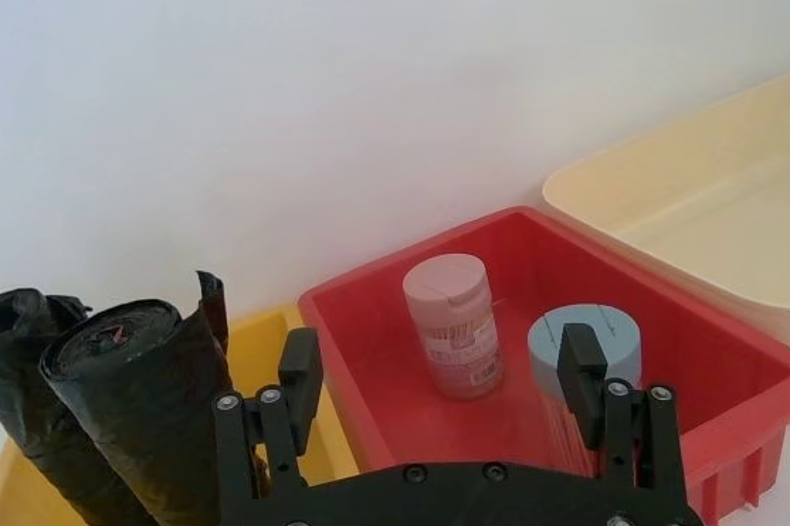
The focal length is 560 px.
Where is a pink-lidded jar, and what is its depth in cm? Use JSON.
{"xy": [451, 316], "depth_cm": 33.2}
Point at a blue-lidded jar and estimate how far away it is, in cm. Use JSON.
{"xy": [539, 365], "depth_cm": 26.3}
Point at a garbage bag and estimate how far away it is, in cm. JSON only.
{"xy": [29, 394], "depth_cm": 23.4}
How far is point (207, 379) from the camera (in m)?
0.194
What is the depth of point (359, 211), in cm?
40.0
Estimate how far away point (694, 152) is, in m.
0.516
